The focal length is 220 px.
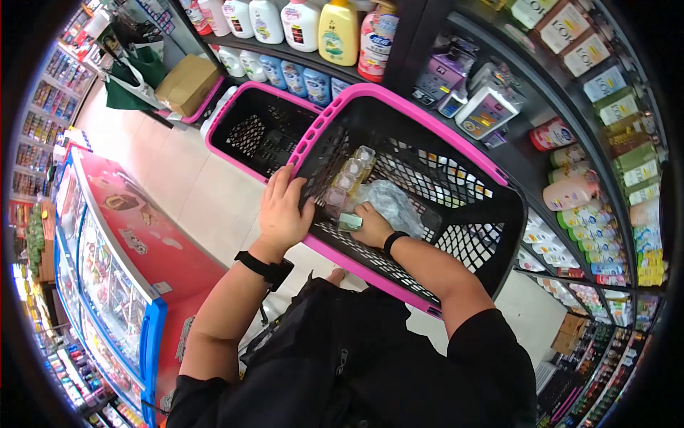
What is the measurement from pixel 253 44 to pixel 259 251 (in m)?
0.74

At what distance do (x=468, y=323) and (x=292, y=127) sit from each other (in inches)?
43.30

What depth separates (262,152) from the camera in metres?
1.25

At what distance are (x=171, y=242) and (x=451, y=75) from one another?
1.44 meters

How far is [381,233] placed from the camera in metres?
0.52

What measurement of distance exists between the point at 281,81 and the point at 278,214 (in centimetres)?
72.4

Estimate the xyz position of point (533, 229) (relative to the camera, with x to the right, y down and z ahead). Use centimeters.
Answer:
(86.1, 8.9, 70.8)

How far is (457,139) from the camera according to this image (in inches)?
16.87

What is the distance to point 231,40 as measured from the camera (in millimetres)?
596

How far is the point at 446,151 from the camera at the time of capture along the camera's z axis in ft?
1.57

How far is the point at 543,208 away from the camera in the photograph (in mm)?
506

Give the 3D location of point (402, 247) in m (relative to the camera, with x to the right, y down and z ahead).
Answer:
(0.130, 0.082, 0.466)

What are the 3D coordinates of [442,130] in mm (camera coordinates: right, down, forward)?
(222, -177, 430)

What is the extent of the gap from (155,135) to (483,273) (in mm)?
2146

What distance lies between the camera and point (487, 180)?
18.44 inches

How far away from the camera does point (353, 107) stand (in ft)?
1.60

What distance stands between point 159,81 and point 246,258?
1.14m

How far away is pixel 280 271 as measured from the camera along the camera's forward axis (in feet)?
1.30
